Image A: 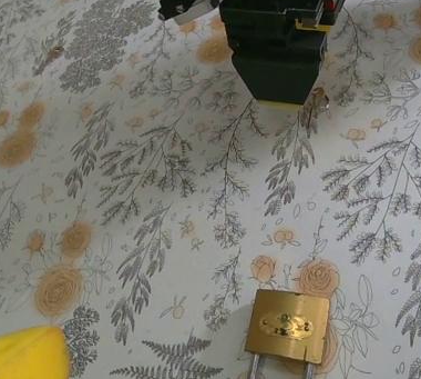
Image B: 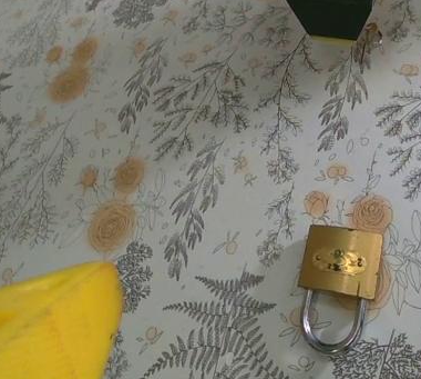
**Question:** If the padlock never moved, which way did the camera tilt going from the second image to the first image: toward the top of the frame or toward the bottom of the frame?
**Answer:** toward the top of the frame

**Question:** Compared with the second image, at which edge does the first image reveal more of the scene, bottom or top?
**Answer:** top

